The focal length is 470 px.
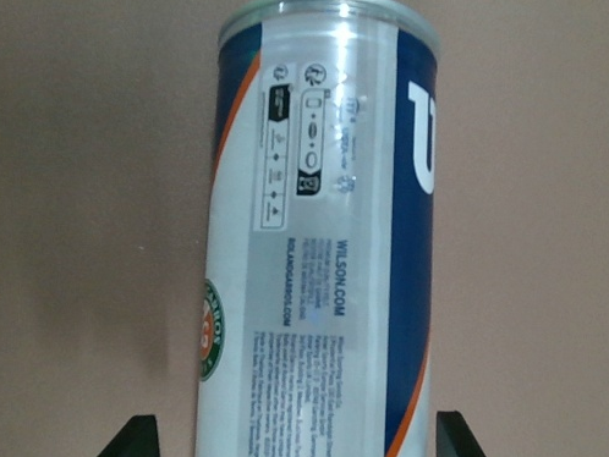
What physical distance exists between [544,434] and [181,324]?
0.530 ft

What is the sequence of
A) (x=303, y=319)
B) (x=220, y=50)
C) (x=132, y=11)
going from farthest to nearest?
(x=132, y=11) > (x=220, y=50) > (x=303, y=319)

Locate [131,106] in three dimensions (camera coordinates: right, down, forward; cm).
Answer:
(-6.9, -4.8, 19.5)

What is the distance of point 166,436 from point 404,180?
13.1cm

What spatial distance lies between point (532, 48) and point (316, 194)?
0.146m

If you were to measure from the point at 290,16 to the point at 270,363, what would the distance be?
0.351 feet

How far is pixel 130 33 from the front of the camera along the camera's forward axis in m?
0.199

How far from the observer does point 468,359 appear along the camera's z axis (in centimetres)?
19.6

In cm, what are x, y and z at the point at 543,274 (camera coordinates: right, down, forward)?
(10.7, 2.0, 20.4)

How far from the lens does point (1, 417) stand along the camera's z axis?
0.574 ft

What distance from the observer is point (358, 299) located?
0.139m

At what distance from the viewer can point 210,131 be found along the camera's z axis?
7.83 inches

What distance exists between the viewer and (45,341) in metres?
0.180

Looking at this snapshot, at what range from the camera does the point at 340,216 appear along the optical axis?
0.143 metres

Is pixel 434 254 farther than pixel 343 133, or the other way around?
pixel 434 254

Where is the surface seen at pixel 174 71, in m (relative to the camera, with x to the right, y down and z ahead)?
(-0.053, -0.064, 0.199)

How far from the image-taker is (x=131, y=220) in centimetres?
18.9

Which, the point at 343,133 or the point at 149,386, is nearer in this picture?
the point at 343,133

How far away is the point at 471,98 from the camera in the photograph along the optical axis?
8.31 inches

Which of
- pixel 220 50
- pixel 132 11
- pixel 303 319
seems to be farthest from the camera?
pixel 132 11

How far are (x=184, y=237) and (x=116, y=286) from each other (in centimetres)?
3.2

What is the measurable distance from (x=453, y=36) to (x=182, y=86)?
0.121 metres

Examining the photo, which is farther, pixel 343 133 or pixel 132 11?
pixel 132 11
